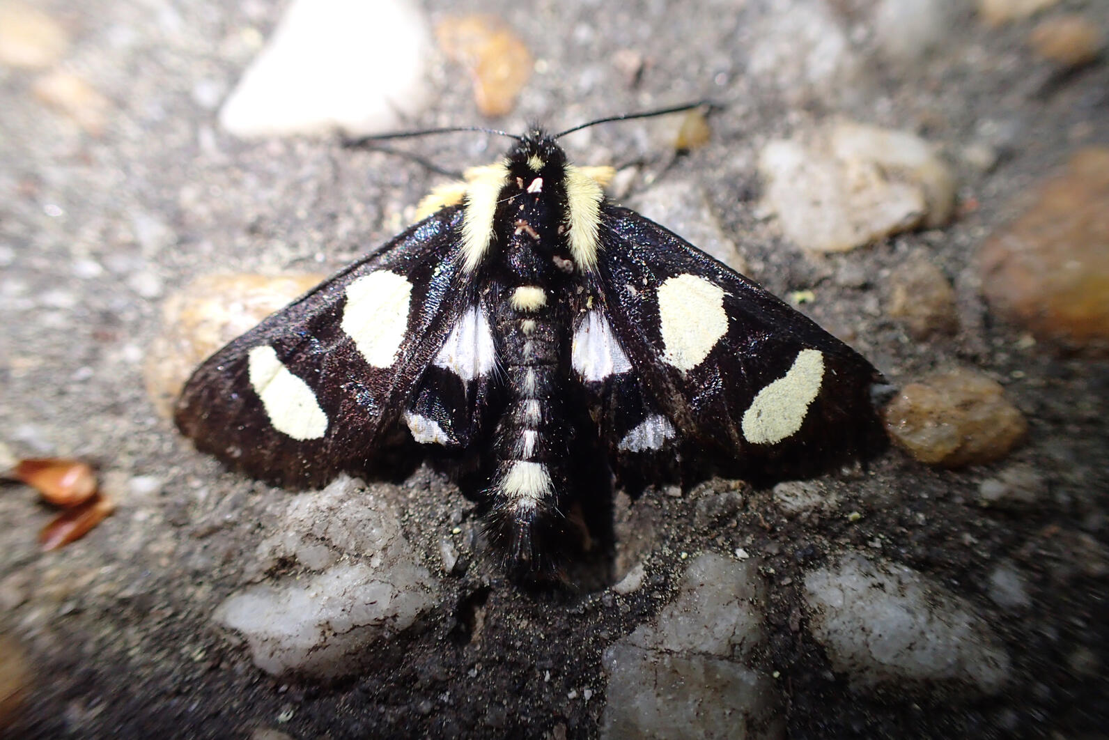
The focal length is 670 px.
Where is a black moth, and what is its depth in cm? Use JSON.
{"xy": [537, 361], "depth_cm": 2.9}
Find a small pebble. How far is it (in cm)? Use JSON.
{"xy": [854, 187], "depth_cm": 3.3}
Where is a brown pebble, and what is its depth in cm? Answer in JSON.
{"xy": [212, 324], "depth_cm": 3.2}
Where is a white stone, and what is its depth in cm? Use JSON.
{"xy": [337, 587], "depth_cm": 2.7}
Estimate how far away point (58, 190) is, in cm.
3.5
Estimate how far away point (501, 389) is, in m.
0.030
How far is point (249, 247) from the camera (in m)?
0.035
